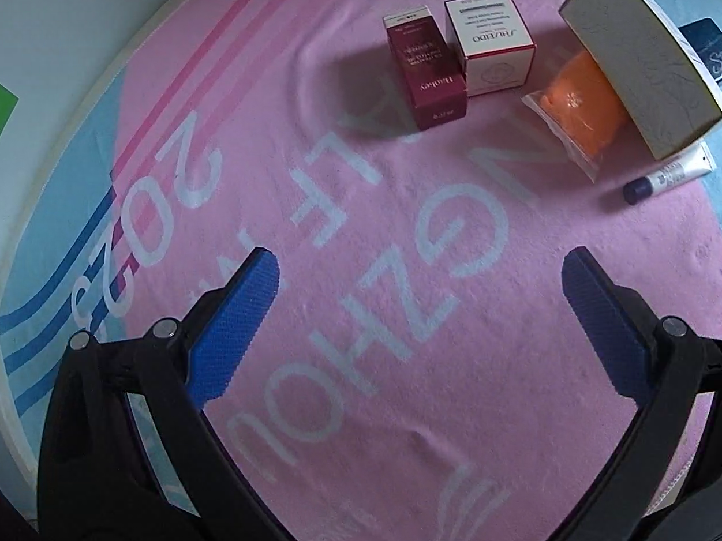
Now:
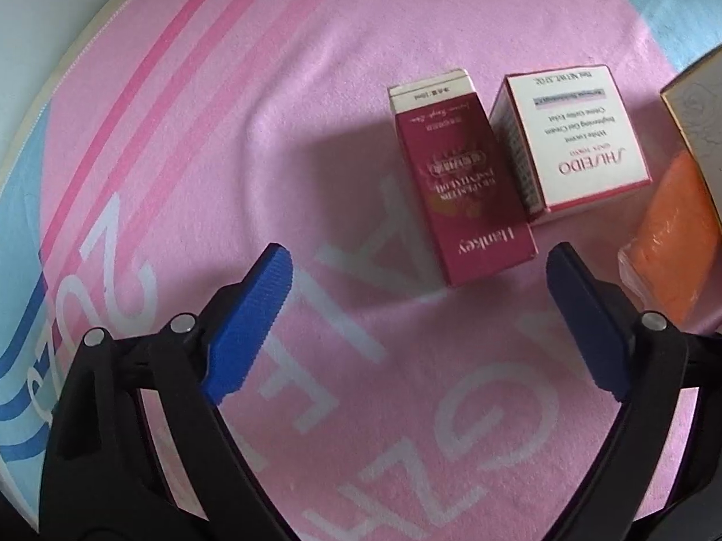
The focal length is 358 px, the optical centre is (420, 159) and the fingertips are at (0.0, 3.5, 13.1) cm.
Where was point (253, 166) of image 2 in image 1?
[300, 77]
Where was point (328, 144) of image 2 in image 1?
[348, 60]
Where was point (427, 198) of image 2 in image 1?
[404, 67]
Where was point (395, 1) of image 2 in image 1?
out of view
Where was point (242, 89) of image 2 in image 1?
[291, 38]
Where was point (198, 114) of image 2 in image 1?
[259, 54]
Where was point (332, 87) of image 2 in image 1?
[351, 30]
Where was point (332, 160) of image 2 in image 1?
[351, 68]
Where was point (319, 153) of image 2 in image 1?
[343, 66]
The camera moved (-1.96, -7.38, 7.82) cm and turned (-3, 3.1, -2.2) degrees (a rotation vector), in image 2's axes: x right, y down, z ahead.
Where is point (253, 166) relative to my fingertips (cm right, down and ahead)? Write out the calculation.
Match in image 1: (300, 77)
Lens distortion: too large to triangulate
Estimated depth ≈ 14.3 cm
Right of the camera ≈ -7.3 cm
Down from the camera ≈ 0.3 cm
Offset = (right, down, depth) − fingertips = (-7.3, 0.3, 14.3) − (0.0, 3.5, 13.1) = (-7.3, -3.2, 1.2) cm
If I closed now, would that point be between the fingertips? no
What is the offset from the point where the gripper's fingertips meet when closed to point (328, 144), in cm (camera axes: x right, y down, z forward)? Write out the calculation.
Match in image 1: (348, 60)
Lens distortion: small
Without the rotation = (348, 60) rotated by (3, -3.1, 2.2) degrees = (331, 35)
Parallax in y = 35 − 144 = -109 px
Pixels from centre = 35 − 159 = -124 px
Depth = (focal length × move down − pixels from centre × move ahead) ÷ parallax = (358 × (-7.38) − (-124) × 7.82) ÷ (-109) = (-2642.04 − (-969.68)) ÷ (-109) = -1672.36 ÷ (-109) = 15.3 cm
Right of the camera = (x − centre x) × depth ÷ focal length = (328 − 420) × 15.3 ÷ 358 = -3.9 cm
Down from the camera = (y − centre y) × depth ÷ focal length = (144 − 159) × 15.3 ÷ 358 = -0.6 cm
Offset = (right, down, depth) − fingertips = (-3.9, -0.6, 15.3) − (0.0, 3.5, 13.1) = (-3.9, -4.1, 2.2) cm
If I closed now, would that point be between the fingertips? no
